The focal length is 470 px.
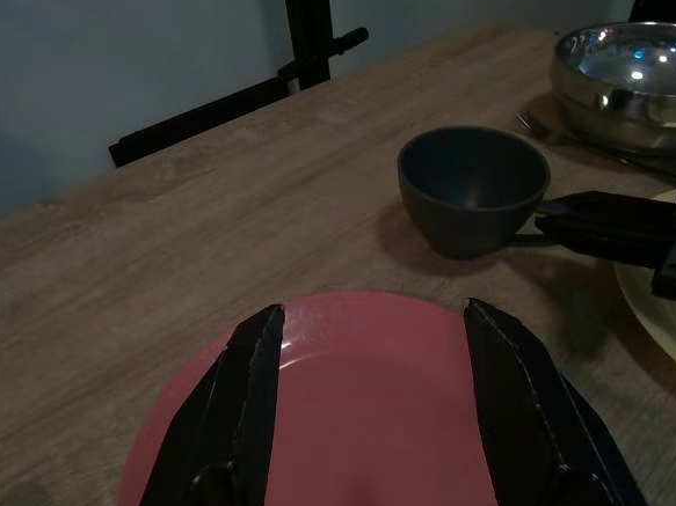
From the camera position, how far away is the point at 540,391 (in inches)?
2.93

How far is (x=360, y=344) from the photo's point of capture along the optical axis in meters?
0.282

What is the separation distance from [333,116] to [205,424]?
0.479 meters

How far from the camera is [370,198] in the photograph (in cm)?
40.2

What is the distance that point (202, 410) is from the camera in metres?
0.073

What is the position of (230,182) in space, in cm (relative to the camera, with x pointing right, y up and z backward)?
(-10.0, 6.5, -43.7)

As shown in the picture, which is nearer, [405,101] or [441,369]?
[441,369]

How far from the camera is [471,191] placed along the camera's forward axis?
1.154 feet

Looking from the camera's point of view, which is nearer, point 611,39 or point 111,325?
point 111,325

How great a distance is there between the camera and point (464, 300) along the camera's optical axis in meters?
0.313

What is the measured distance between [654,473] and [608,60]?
0.383m

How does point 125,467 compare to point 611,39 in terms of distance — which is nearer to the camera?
point 125,467

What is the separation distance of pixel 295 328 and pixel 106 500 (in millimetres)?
131

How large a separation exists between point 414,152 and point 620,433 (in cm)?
20.7

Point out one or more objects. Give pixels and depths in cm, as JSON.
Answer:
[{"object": "pink plate", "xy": [364, 398], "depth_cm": 25.8}]

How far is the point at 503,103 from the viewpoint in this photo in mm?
508

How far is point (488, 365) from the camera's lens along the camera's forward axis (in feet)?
0.304

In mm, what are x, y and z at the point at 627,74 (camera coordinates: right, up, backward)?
(272, 167, -447)
